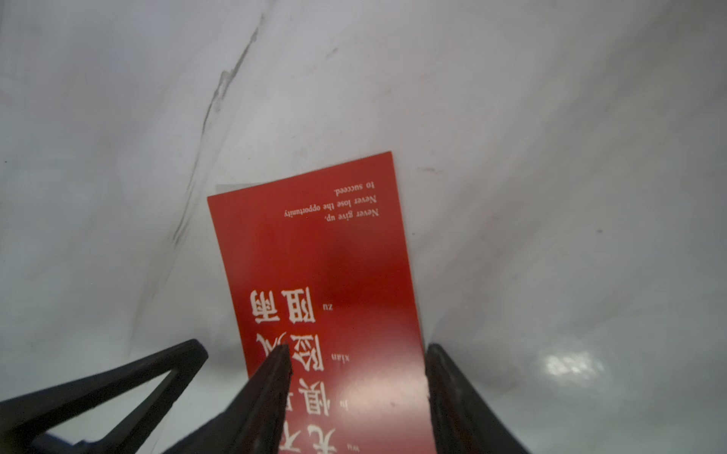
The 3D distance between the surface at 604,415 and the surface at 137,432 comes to 19.1 centimeters.
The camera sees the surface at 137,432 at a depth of 12.2 centimeters.
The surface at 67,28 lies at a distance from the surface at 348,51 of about 20.3 centimeters.
